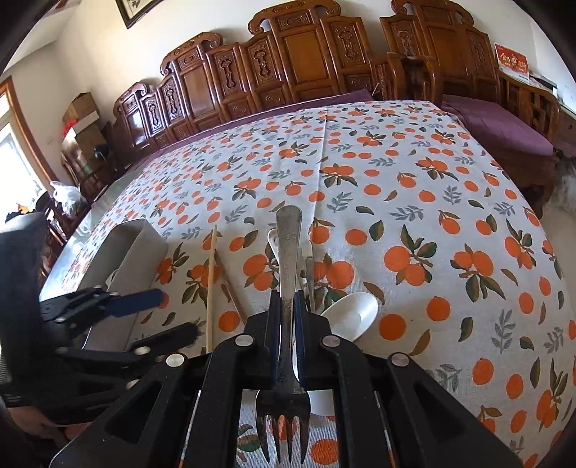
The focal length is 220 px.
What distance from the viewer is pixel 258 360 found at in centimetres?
7.2

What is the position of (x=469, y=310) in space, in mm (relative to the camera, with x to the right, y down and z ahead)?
(146, 54, 127)

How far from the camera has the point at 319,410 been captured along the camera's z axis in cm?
12.0

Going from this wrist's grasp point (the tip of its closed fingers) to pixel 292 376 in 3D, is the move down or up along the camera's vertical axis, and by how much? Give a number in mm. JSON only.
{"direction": "down", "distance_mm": 27}

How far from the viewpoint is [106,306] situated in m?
0.137

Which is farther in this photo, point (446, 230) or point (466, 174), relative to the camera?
point (466, 174)

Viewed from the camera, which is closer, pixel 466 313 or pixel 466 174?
pixel 466 313

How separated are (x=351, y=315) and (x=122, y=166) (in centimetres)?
223.8

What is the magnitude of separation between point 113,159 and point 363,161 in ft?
6.890

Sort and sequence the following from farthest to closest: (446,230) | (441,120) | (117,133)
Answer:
(117,133) → (441,120) → (446,230)

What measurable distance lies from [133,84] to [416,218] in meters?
2.089

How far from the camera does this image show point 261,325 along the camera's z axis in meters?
0.091

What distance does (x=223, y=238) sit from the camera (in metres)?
0.267

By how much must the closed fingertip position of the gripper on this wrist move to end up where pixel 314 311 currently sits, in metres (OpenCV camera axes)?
(0.021, 0.019, 0.043)

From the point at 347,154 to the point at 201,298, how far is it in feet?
0.934

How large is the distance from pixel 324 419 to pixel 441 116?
0.564 meters

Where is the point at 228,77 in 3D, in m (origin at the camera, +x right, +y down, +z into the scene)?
(-0.351, -0.992, 1.021)

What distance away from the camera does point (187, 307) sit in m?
0.211

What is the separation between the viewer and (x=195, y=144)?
0.643m

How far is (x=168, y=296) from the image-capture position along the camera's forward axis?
230 millimetres

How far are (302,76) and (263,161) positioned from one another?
94.8cm

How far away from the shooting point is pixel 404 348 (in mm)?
131

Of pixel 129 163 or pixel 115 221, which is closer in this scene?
pixel 115 221

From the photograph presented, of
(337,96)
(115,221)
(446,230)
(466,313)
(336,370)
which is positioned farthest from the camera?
(337,96)

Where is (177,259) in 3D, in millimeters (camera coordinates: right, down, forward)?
(-145, 21, 269)

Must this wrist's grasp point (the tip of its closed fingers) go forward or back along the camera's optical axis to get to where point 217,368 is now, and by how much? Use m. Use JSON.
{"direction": "back", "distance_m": 0.068}

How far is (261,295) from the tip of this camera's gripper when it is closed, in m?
0.074
